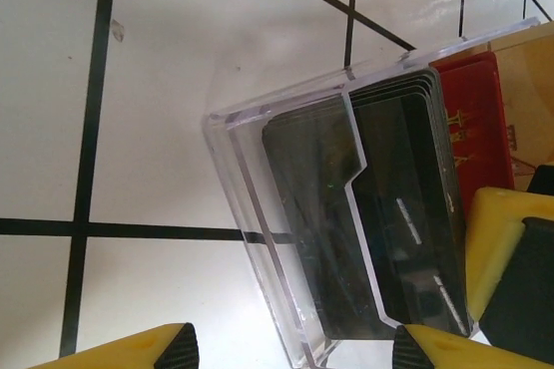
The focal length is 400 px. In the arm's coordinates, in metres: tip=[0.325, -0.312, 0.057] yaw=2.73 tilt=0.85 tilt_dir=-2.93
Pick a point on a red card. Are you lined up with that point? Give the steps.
Red card: at (469, 79)
Going straight down, the gripper lands at: (196, 303)
Error right in the image: about 0.070 m
Error up in the image: about 0.074 m
Image right, in the arm's axes = (cos(yaw), sin(yaw)) = (cos(2.73), sin(2.73)) = (-0.916, 0.400)
Image up, in the arm's axes = (-sin(yaw), cos(yaw)) = (-0.400, -0.916)
Move = error right * image right + error up * image up = 0.070 * (-0.916, 0.400) + 0.074 * (-0.400, -0.916) = (-0.094, -0.040) m
Target = tip + move = (0.325, -0.312) + (-0.094, -0.040) = (0.231, -0.352) m
Length of the move = sqrt((-0.094)^2 + (-0.040)^2) = 0.102 m
Lined up (within 0.02 m)? 0.102 >= 0.02, so no
